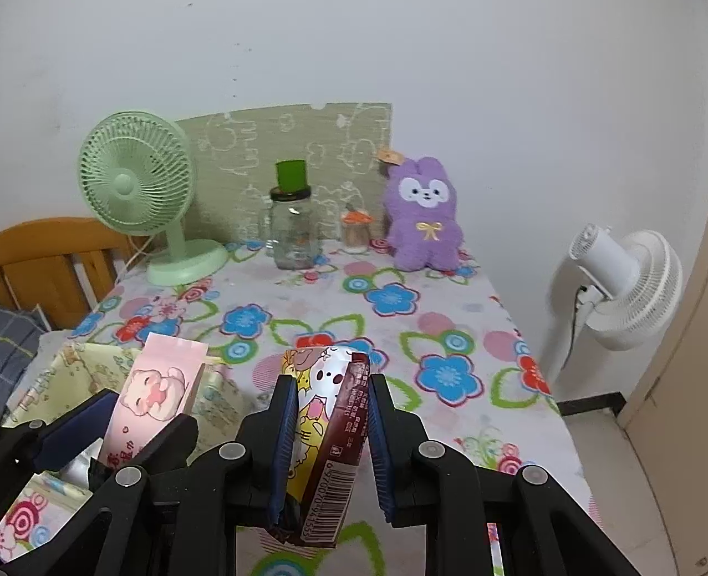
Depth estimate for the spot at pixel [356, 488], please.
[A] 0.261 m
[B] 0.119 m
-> [A]
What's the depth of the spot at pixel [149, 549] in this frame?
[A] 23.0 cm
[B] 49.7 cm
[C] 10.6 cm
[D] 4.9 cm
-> [D]
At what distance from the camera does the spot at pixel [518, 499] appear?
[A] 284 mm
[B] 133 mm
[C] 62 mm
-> [C]
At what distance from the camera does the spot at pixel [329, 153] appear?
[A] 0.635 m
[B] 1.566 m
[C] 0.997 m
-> [A]
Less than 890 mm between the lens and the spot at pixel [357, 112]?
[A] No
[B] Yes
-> [B]
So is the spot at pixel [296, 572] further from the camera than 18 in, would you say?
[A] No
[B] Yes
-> [A]
